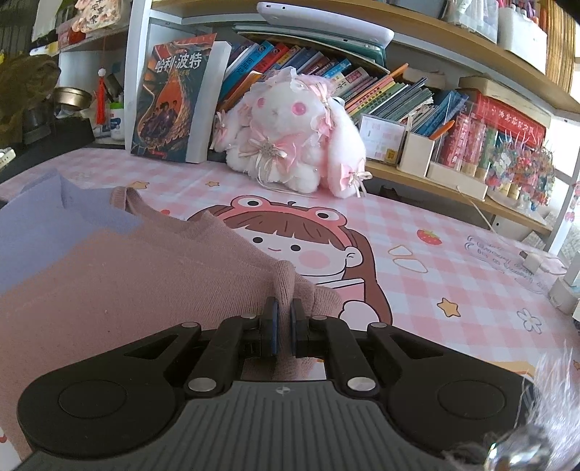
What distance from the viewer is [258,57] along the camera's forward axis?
0.427 metres

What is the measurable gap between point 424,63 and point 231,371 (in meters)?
0.631

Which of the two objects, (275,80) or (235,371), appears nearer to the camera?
(235,371)

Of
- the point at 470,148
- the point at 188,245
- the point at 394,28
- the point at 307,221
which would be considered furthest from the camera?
the point at 470,148

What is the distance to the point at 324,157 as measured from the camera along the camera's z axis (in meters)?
0.343

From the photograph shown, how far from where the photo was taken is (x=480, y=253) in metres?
0.300

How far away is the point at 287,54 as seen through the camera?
0.417 meters

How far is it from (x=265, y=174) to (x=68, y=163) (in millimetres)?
416

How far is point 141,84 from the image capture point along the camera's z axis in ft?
1.380

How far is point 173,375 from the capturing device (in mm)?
63

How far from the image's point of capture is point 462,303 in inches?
8.26

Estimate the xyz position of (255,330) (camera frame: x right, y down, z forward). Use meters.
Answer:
(-0.009, 0.032, 0.095)

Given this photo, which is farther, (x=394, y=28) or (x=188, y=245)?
(x=394, y=28)

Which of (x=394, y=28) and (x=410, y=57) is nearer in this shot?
(x=394, y=28)

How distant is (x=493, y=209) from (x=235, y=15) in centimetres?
64.1

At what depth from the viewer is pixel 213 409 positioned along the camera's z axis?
48mm

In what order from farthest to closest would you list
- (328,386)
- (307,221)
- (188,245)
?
(307,221)
(188,245)
(328,386)

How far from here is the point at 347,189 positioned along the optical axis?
14.15 inches

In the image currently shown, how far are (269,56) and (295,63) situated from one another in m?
0.053

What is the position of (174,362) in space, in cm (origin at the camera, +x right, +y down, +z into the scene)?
(-3.0, 3.3, 6.5)

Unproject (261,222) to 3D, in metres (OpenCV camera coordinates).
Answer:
(-0.021, -0.021, 0.289)

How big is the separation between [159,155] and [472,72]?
2.117 feet

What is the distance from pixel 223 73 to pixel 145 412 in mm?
501
